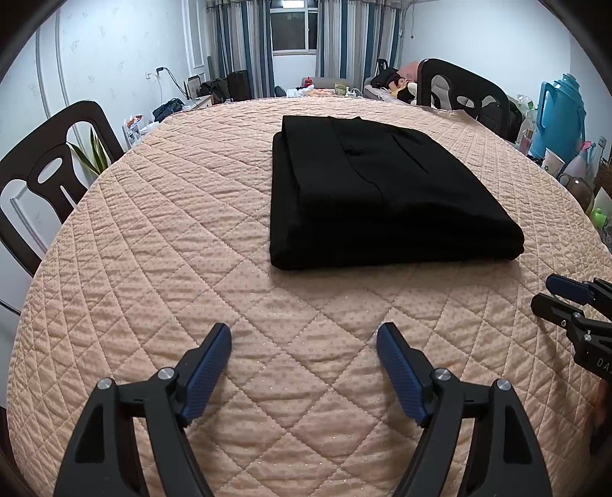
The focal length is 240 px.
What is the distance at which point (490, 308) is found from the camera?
0.405 feet

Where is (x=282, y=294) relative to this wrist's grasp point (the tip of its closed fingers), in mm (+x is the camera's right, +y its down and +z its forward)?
(-11, -17, 5)

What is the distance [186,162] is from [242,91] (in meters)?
3.80

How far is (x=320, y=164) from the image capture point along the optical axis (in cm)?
17.0

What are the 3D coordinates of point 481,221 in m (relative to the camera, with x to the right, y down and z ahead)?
(0.127, -0.030, 0.130)

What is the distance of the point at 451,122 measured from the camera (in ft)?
1.38

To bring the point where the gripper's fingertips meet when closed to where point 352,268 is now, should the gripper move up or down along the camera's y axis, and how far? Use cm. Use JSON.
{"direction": "up", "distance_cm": 3.1}

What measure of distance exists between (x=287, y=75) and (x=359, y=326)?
434.7cm

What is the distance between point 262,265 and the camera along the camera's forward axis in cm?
14.9

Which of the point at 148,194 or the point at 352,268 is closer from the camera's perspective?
the point at 352,268

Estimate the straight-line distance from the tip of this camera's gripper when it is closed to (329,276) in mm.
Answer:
34

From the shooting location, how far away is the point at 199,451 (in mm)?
78

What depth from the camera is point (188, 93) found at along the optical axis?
2204 millimetres

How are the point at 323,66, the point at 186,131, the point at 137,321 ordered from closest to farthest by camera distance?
the point at 137,321 < the point at 186,131 < the point at 323,66

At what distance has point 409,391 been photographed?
2.87 inches

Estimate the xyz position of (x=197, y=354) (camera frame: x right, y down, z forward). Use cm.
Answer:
(-4.4, 3.8, 8.6)

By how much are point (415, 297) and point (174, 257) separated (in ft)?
0.55

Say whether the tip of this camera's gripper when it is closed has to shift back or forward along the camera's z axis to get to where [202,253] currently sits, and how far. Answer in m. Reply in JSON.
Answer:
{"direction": "forward", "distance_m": 0.026}

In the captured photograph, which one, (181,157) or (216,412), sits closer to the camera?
(216,412)

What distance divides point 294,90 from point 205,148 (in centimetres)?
216.8

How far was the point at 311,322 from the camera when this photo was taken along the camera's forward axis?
125 millimetres

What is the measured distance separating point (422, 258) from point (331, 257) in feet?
0.21

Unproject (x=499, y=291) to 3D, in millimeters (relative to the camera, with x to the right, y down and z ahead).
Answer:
(150, 22, 131)

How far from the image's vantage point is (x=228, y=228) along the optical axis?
171 millimetres

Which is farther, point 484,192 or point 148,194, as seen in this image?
point 148,194

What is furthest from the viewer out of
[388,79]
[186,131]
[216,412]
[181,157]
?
[388,79]

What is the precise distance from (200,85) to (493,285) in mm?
3793
